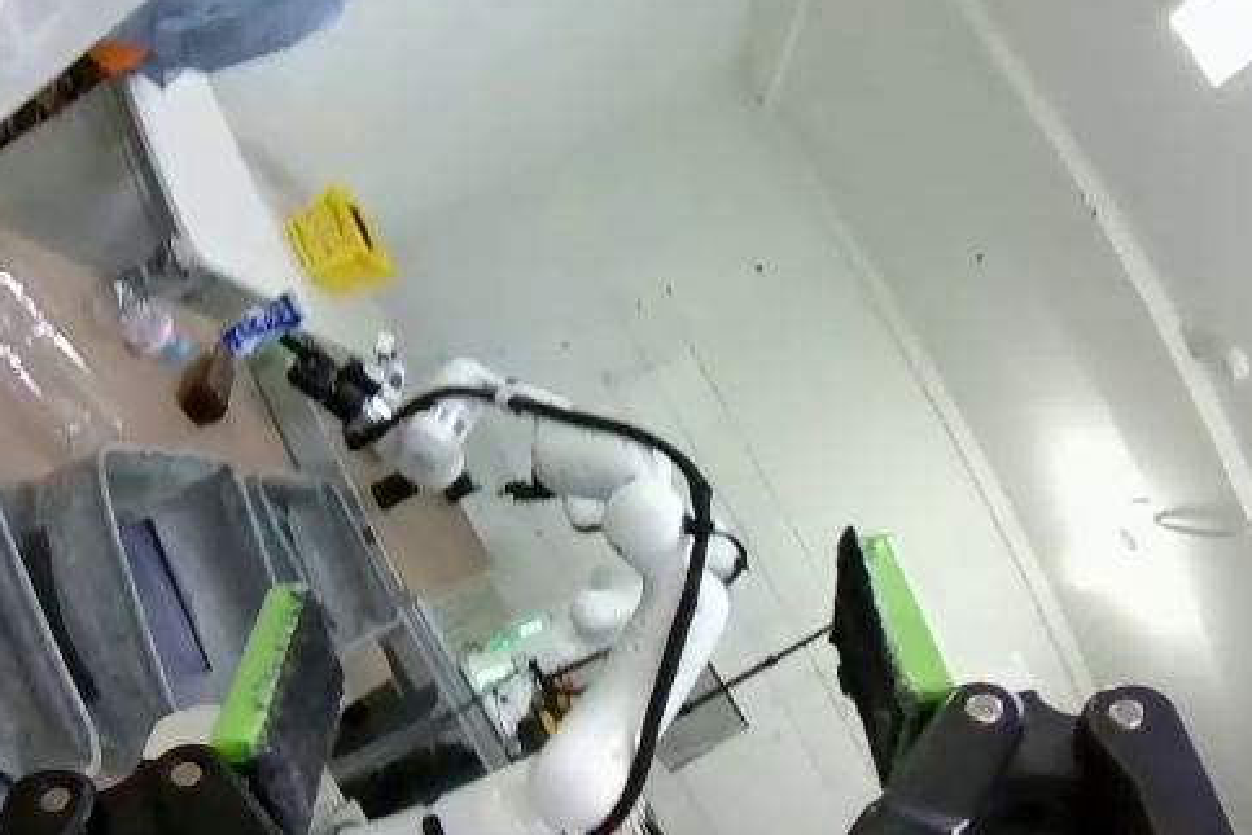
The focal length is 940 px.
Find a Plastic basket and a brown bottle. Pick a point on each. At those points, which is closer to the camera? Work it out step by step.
Plastic basket: at (343, 255), depth: about 245.6 cm
Brown bottle: at (206, 385), depth: about 111.7 cm
Depths: 111.7 < 245.6
Closer: brown bottle
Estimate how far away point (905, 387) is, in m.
3.642
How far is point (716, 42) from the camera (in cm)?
345.9
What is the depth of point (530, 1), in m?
2.772
